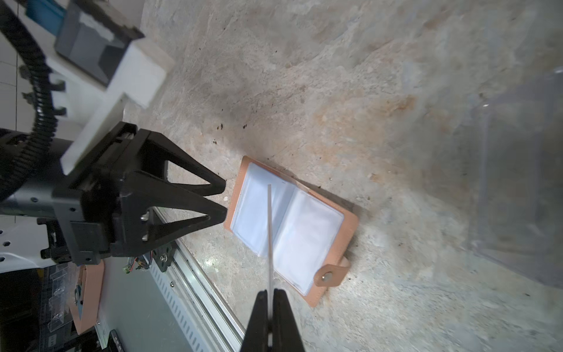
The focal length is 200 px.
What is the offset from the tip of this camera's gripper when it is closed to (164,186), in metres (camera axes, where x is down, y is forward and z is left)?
(-0.053, 0.060, 0.083)

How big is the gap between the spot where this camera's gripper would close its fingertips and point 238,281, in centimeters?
21.9

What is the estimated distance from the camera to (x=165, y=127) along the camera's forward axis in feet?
1.304

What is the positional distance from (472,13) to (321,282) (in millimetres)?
225

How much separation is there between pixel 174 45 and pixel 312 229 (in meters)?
0.406

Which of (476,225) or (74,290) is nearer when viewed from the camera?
(476,225)

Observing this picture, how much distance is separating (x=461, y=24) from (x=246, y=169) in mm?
231

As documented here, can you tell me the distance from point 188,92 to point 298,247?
0.313m

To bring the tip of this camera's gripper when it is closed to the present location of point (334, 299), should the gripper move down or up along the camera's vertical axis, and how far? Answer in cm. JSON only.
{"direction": "down", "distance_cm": 5.9}

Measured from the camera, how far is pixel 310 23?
8.61 inches

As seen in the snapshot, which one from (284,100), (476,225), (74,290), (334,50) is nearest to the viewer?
(476,225)

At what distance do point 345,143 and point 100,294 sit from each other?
83.5cm

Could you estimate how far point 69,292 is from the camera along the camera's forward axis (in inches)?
24.49

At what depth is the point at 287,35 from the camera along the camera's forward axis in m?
0.236

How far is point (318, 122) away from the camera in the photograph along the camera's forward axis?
0.712 ft

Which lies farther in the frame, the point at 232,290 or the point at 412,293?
the point at 232,290

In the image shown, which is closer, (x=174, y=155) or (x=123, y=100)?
(x=123, y=100)

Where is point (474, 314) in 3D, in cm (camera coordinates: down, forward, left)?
(8.8, 15.1, -15.6)

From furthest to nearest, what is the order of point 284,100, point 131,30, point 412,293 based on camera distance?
point 284,100 > point 412,293 > point 131,30

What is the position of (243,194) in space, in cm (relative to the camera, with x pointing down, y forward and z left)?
(0.6, 26.4, 3.8)

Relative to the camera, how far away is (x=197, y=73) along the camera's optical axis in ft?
1.097

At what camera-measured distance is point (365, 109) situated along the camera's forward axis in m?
0.190

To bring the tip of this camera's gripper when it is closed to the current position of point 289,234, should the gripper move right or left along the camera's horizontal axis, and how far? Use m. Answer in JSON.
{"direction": "right", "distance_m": 0.022}

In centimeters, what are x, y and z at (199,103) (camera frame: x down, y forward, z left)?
(-13.7, 33.3, 12.2)

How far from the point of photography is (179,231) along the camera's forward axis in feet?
0.601

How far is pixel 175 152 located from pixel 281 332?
0.187 metres

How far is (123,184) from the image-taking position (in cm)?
13.6
